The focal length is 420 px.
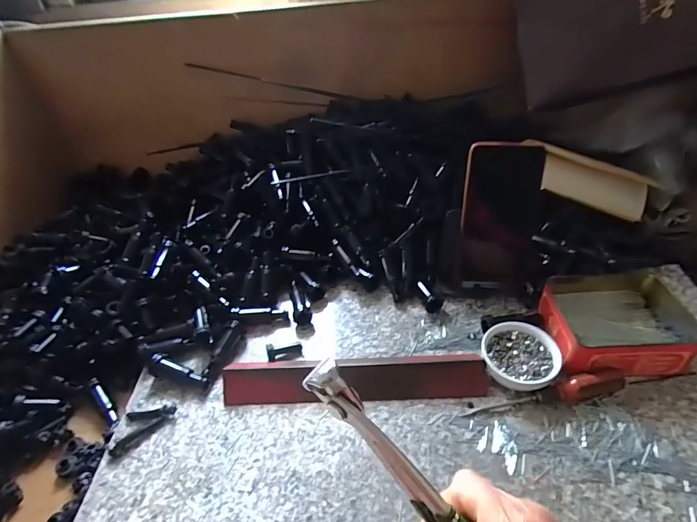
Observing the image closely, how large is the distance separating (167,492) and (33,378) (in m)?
0.217

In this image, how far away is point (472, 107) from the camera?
61.2 cm

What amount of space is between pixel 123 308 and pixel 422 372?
34.7 cm

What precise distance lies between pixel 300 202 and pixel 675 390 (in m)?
0.467

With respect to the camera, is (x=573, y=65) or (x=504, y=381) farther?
(x=573, y=65)

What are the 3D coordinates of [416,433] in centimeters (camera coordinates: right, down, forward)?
(6.3, 16.0, 38.7)

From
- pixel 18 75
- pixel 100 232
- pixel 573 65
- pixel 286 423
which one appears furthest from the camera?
pixel 18 75

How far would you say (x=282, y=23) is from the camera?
59.3 centimetres

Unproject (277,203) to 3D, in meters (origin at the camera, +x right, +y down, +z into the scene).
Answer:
(-0.095, -0.077, 0.560)

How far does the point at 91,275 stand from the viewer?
52.2cm

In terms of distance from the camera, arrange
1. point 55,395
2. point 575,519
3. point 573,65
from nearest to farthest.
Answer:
1. point 575,519
2. point 55,395
3. point 573,65

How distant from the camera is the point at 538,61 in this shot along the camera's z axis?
1.675 ft

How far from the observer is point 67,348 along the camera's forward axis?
0.472 metres

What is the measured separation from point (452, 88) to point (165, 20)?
429 millimetres

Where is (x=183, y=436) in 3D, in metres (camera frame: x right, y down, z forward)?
(-0.159, 0.168, 0.402)

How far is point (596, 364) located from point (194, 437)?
39.4 cm

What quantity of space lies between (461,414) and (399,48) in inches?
20.06

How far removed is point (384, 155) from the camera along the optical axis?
1.862 ft

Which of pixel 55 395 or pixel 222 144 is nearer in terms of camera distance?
pixel 55 395

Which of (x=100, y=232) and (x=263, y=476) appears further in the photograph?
(x=100, y=232)

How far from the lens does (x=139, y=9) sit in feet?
2.363

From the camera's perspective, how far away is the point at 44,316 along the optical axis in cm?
48.7

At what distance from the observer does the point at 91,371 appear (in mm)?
466
